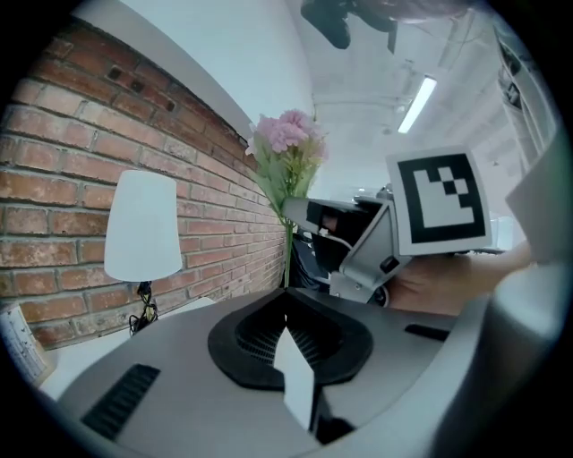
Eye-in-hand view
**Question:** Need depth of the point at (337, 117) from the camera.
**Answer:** 198.5 centimeters, roughly.

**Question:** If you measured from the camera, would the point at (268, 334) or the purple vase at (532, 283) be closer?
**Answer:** No purple vase in view, so I can't say.

